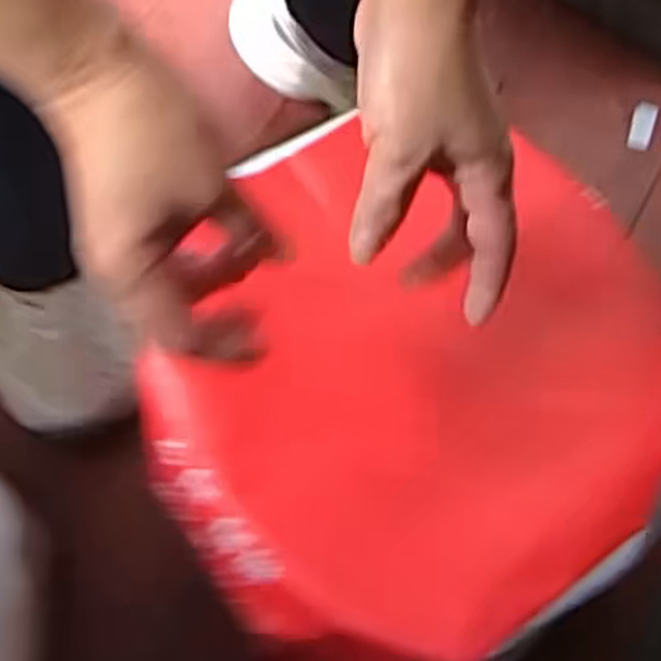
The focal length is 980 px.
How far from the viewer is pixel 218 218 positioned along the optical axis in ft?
1.122

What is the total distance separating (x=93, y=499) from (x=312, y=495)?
0.230m

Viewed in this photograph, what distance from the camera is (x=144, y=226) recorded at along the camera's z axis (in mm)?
325

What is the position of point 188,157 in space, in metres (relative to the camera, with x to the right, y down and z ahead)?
(-0.046, -0.056, 0.322)

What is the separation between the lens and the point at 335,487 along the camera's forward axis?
49.4cm

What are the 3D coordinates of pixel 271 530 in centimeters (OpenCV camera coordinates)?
(-2.8, 9.7, 48.3)

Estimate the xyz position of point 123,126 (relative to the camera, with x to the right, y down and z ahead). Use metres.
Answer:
(-0.066, -0.066, 0.317)

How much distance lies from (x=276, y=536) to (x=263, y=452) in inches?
1.72

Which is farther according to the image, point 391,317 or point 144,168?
point 391,317

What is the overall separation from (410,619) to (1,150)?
29.7 centimetres

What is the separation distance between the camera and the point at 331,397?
0.525 metres

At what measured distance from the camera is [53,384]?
0.648 metres

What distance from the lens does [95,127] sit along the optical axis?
0.317m

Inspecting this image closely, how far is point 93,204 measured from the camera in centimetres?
32.9

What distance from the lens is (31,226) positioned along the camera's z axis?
1.833ft

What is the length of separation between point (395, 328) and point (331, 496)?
0.354 feet

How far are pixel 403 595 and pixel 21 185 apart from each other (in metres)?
0.282

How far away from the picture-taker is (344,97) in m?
0.743

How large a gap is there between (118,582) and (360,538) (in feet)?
0.773
